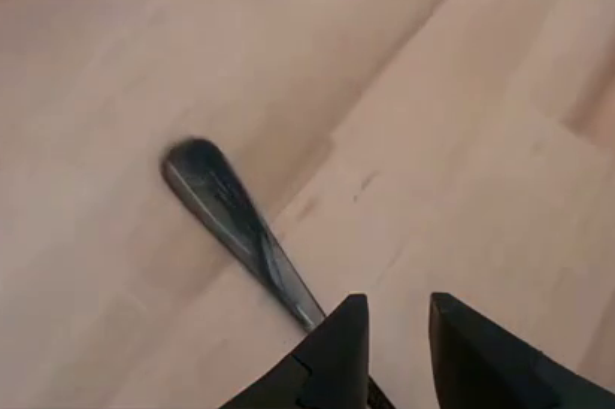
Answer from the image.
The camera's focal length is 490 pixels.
Along its own axes, the gripper should go toward the black fork near (235, 226) by 4.9 centimetres left and 0.3 centimetres up.
The fingertips would come level with the black fork near (235, 226) after a forward move of 4.7 centimetres.
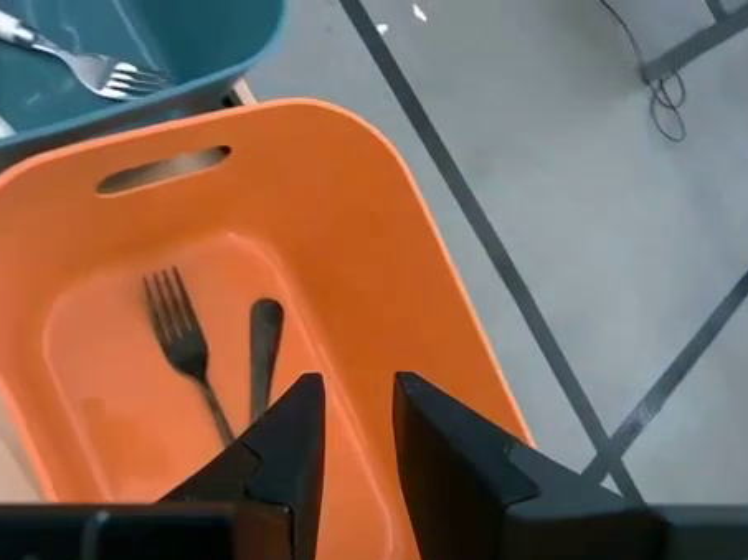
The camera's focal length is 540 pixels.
Along its own axes, the gripper should go toward the orange bin near (4, 246) by 12.5 centimetres left and 0.5 centimetres up.
The fingertips would come level with the orange bin near (4, 246) after a forward move of 9.6 centimetres.
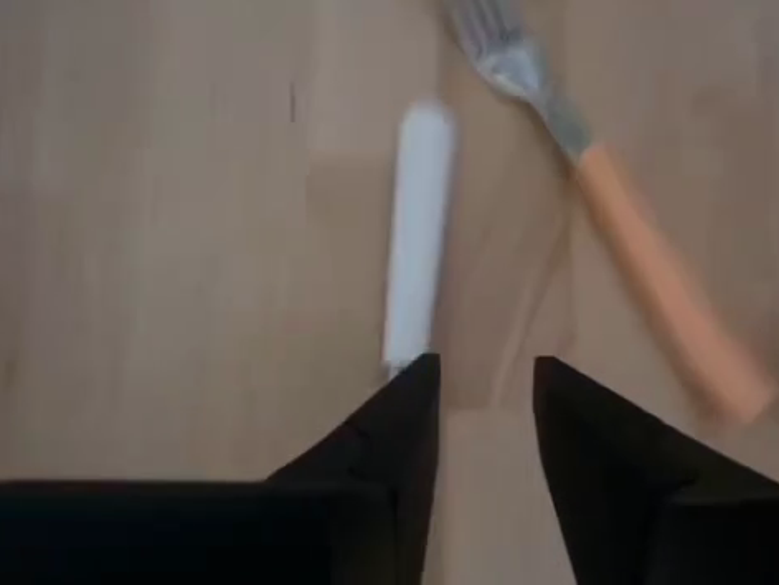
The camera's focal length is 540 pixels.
The fingertips would come level with the orange-handled fork near (641, 273) after a forward move of 8.9 centimetres.
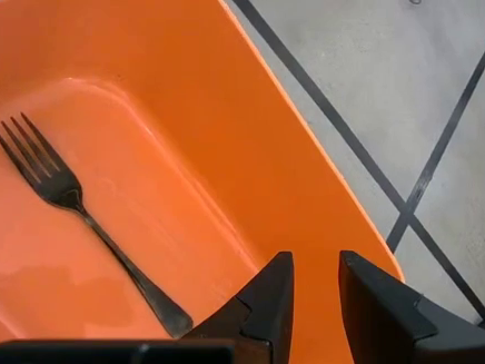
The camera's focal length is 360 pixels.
The fingertips would come level with the orange bin near (265, 133) after a forward move of 11.9 centimetres.
